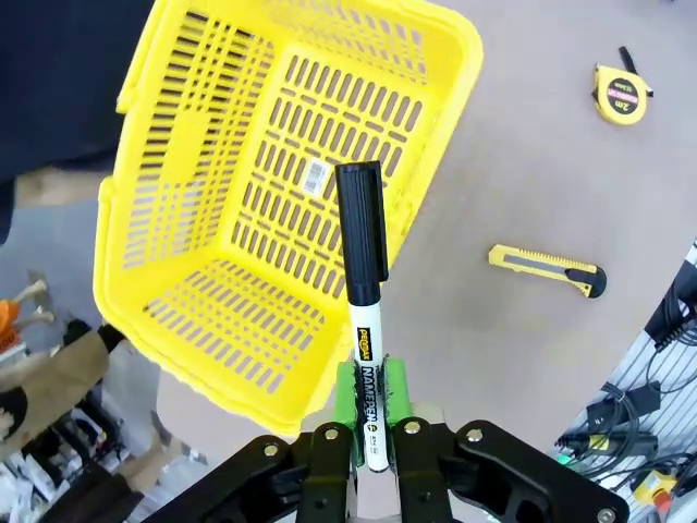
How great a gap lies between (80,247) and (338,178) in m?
2.315

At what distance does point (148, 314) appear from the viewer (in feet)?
1.213

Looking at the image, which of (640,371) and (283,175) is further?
(640,371)

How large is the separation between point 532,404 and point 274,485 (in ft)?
1.518

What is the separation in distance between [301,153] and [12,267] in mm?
3050

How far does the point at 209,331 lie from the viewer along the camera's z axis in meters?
0.384

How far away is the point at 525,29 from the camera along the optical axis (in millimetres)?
335

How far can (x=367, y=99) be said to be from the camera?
1.327ft

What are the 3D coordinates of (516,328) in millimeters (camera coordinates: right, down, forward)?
(200, 75, 432)

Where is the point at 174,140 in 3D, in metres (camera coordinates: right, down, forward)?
(-0.165, -0.120, 0.342)

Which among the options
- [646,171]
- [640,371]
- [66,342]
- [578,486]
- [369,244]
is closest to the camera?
[578,486]

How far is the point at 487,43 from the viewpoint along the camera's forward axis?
0.352 m

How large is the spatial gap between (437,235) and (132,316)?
336 millimetres

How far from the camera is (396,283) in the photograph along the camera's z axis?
0.458m

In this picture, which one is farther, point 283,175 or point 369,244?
point 283,175

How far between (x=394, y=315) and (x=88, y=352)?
1.661 m

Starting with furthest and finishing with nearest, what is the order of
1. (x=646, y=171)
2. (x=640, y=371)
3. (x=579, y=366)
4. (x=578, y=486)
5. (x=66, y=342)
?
(x=66, y=342), (x=640, y=371), (x=579, y=366), (x=646, y=171), (x=578, y=486)

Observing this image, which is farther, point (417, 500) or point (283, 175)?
point (283, 175)

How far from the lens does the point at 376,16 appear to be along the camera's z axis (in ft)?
0.761

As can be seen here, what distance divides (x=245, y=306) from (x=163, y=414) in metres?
0.415

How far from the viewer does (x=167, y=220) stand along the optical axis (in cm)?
39.2

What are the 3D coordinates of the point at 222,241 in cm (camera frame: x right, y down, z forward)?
(-16.2, -3.1, 49.8)

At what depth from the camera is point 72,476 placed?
1.703 m
